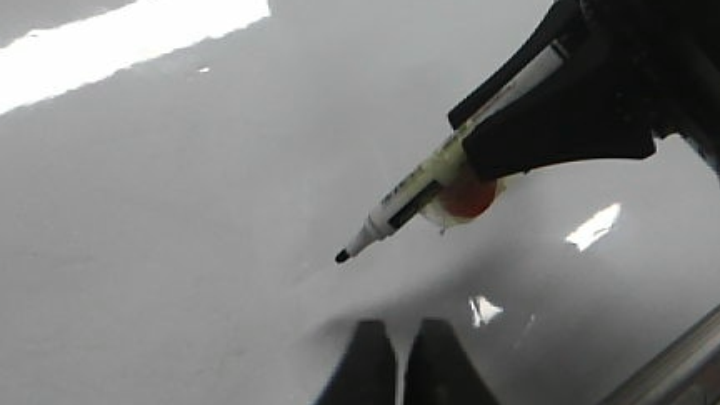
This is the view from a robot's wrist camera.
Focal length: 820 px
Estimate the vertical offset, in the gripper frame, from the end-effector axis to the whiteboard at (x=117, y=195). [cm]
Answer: You'd move 7.5 centimeters down.
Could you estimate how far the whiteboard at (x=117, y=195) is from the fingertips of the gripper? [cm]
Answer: Close to 27.3 centimeters.
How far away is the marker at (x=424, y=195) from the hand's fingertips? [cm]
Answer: roughly 21.2 centimeters
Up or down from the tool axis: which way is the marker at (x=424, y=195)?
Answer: It's down in the gripper's frame.
